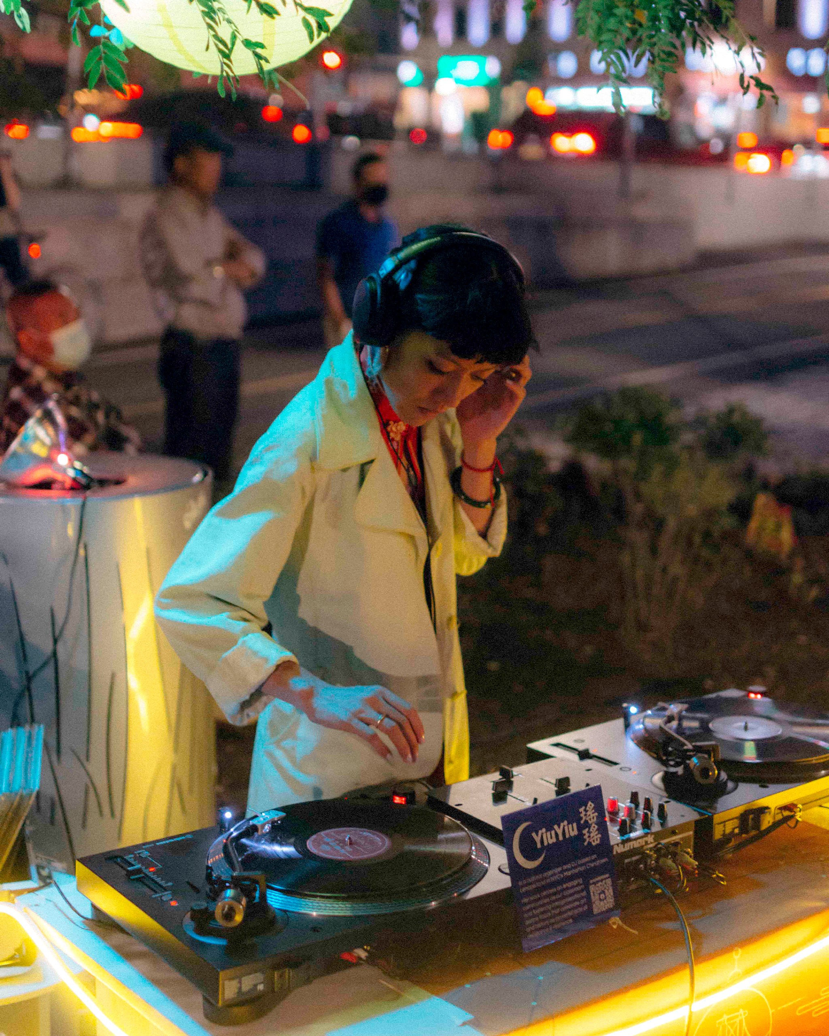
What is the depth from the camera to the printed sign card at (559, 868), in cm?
153.5
